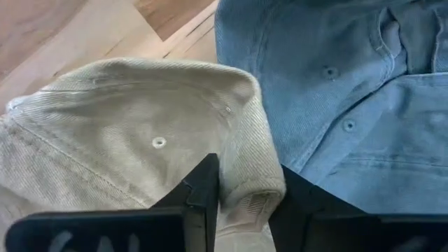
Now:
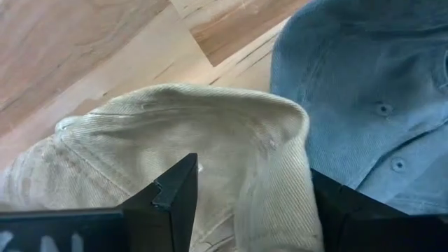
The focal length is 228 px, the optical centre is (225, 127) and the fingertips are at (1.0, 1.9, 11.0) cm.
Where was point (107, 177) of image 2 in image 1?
[68, 155]
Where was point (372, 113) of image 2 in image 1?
[320, 77]
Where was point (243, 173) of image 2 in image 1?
[207, 143]
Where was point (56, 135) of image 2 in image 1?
[6, 115]
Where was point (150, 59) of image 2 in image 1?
[98, 35]
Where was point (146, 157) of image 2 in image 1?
[106, 133]
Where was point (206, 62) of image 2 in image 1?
[155, 37]
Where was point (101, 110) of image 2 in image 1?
[52, 87]
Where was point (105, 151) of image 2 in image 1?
[61, 129]
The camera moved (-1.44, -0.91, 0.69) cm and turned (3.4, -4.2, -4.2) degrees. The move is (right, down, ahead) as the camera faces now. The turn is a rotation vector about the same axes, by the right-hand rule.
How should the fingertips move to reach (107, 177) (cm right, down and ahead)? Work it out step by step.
Same point in image 1: (68, 155)
Lens distortion: small
Corrected for the turn = (68, 155) rotated by (-3.4, 4.2, 4.2) degrees = (88, 157)
Disparity in y = 157 - 177 = -20 px
Pixels from centre = 157 - 127 = 30 px
Depth = (focal length · move down - pixels from centre · move ahead) / disparity = (228 · (-0.91) - 30 · 0.69) / (-20) = (-207.48 - 20.7) / (-20) = -228.18 / (-20) = 11.4 cm
Right of the camera = (x - centre x) · depth / focal length = (107 - 225) · 11.4 / 228 = -5.9 cm
Down from the camera = (y - centre y) · depth / focal length = (177 - 127) · 11.4 / 228 = 2.5 cm
From the fingertips = (right, down, depth) - fingertips = (-5.9, 2.5, 11.4) - (1.0, 1.9, 11.0) = (-6.9, 0.6, 0.4) cm
Would closing now pinch that exact spot? no
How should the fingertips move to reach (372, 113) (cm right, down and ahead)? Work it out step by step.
Same point in image 1: (320, 77)
Lens distortion: small
Corrected for the turn = (320, 77) rotated by (-3.4, 4.2, 4.2) degrees = (342, 97)
Disparity in x = 342 - 372 = -30 px
Pixels from centre = 342 - 225 = 117 px
Depth = (focal length · move right - pixels from centre · move ahead) / disparity = (228 · (-1.44) - 117 · 0.69) / (-30) = (-328.32 - 80.73) / (-30) = -409.05 / (-30) = 13.6 cm
Right of the camera = (x - centre x) · depth / focal length = (372 - 225) · 13.6 / 228 = 8.8 cm
Down from the camera = (y - centre y) · depth / focal length = (113 - 127) · 13.6 / 228 = -0.8 cm
From the fingertips = (right, down, depth) - fingertips = (8.8, -0.8, 13.6) - (1.0, 1.9, 11.0) = (7.8, -2.7, 2.6) cm
Would closing now pinch that exact spot? no
